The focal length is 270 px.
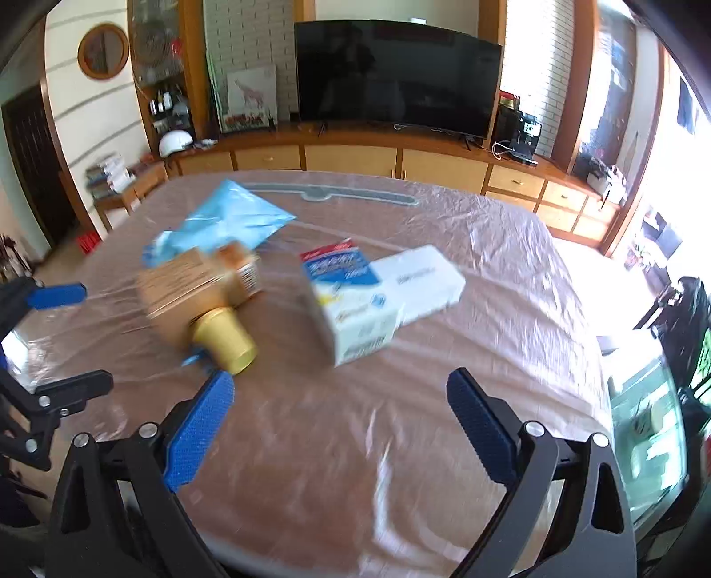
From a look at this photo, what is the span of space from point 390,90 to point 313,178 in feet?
4.63

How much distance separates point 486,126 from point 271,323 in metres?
1.83

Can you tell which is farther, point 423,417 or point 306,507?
point 423,417

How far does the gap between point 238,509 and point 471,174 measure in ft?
5.90

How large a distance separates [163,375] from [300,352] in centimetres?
11.6

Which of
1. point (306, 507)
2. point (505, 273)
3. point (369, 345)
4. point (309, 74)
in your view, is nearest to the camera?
point (306, 507)

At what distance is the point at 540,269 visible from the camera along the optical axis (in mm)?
258

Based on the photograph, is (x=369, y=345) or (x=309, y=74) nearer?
(x=369, y=345)

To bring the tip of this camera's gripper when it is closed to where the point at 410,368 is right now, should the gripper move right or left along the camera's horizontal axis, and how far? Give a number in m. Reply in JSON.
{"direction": "right", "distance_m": 0.048}

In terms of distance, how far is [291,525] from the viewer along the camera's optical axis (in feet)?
0.39

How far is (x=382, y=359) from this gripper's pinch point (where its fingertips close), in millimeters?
70

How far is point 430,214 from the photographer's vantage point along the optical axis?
1.045 ft

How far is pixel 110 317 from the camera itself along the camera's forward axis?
0.704ft

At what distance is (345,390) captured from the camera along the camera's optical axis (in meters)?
0.18

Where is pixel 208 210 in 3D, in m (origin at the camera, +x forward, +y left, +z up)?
(0.233, 0.131, 0.087)

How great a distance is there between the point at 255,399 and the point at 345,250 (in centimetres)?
12.6

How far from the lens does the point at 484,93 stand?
1.13 m

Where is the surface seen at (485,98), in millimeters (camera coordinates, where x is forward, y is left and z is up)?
(1155, -870, 1228)

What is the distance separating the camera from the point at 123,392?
165 millimetres

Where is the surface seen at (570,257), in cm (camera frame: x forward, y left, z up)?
(148.1, -167.4, 31.6)

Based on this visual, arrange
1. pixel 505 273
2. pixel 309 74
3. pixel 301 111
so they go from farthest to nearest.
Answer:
pixel 301 111, pixel 309 74, pixel 505 273

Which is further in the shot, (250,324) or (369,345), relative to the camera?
(250,324)

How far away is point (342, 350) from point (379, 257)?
11.7cm

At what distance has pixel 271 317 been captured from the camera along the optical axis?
0.22 meters

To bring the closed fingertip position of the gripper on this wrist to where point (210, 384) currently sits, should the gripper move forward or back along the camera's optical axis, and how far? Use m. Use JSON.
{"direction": "back", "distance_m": 0.038}

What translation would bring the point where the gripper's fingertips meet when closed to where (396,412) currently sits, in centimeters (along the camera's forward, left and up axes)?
(3.8, -3.4, -3.7)

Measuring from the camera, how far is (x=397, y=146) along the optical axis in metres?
1.36
